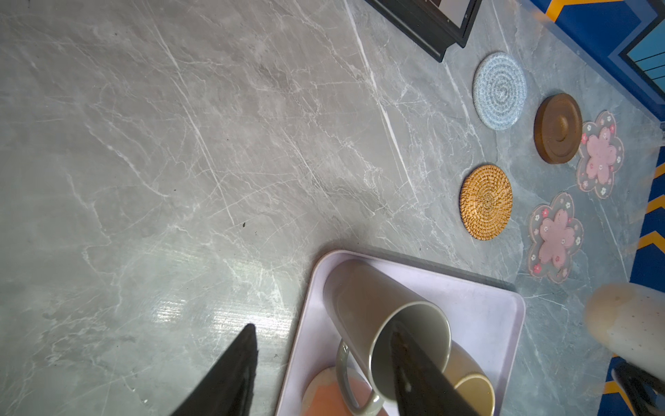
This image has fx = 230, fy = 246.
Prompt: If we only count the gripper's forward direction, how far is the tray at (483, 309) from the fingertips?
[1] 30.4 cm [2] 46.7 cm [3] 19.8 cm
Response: 3

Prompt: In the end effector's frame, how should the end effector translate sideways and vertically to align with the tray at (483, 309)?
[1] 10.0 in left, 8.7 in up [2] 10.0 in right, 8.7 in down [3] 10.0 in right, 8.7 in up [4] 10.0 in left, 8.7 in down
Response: 2

